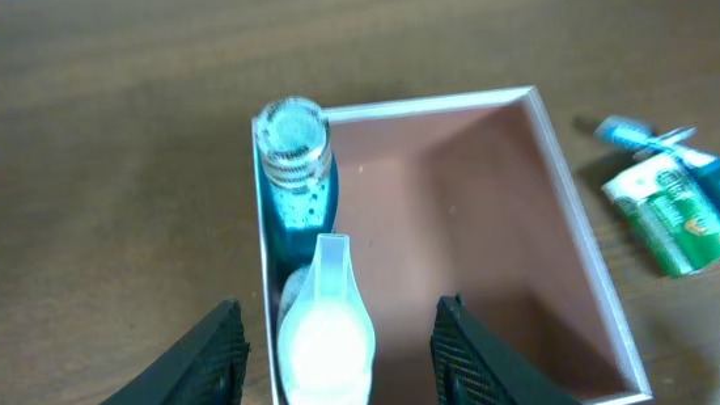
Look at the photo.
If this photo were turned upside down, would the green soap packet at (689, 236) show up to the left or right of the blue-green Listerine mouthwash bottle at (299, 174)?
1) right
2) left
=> 2
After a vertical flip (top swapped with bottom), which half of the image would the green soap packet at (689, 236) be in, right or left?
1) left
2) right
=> 2
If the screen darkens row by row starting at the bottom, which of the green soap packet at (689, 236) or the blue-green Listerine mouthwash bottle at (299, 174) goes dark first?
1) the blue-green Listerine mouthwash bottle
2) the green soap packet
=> 2
